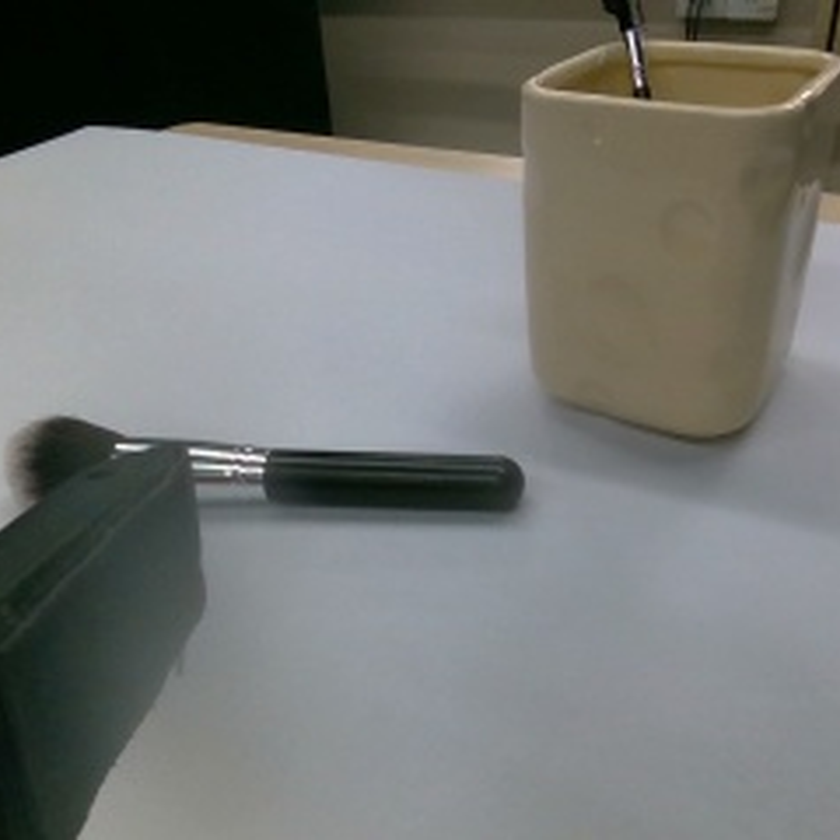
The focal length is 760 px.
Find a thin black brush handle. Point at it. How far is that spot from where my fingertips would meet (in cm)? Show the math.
Where the fingertips would meet: at (552, 462), depth ≈ 11.2 cm
Thin black brush handle: at (348, 481), depth ≈ 23.3 cm
Forward = object depth - fingertip depth = 23.3 - 11.2 = 12.1 cm
Right of the fingertips ≈ -5.3 cm
Down from the fingertips ≈ 1.3 cm
Total distance = √(forward² + right² + down²) = √(12.1² + (-5.3)² + 1.3²) = 13.3 cm
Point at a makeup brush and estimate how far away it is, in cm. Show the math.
Pixel: (64, 446)
Edge pixels: (8, 457), (519, 471)
Size in pixels = √((519 - 8)² + (471 - 457)²) = 511 px
Physical size ≈ 15.9 cm
Depth = focal length × physical size / size in pixels = 760 × 15.9 / 511 = 23.6 cm
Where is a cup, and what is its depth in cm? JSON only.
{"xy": [677, 176], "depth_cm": 20.2}
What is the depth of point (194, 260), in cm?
40.5
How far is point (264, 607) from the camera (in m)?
0.210
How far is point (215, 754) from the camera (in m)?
0.175
